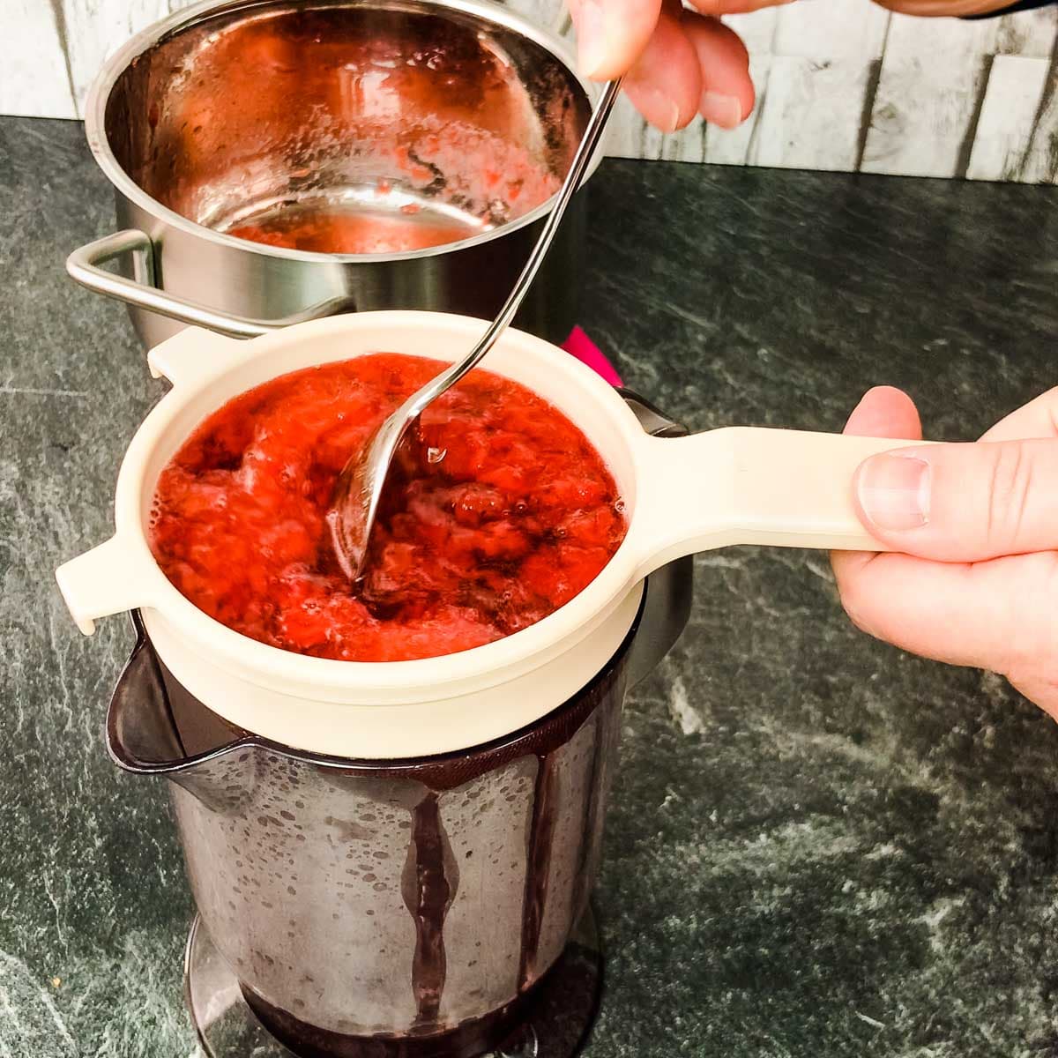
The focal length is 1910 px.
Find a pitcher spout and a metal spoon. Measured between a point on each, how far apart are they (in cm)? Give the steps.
Pitcher spout: pixel (160, 718), depth ≈ 46.4 cm
Metal spoon: pixel (391, 430), depth ≈ 45.8 cm
Gap across the image ≈ 8.9 cm
Depth gap = 46.4 − 45.8 = 0.6 cm
Total distance = √(gap across the image² + depth gap²) = √(8.9² + 0.6²) = 8.9 cm
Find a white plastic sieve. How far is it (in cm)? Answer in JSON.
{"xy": [519, 661], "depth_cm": 41.6}
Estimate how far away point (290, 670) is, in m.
0.407
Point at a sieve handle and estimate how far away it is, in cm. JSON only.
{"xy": [751, 492], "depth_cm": 43.5}
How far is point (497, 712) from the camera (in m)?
0.427
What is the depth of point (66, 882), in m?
0.578
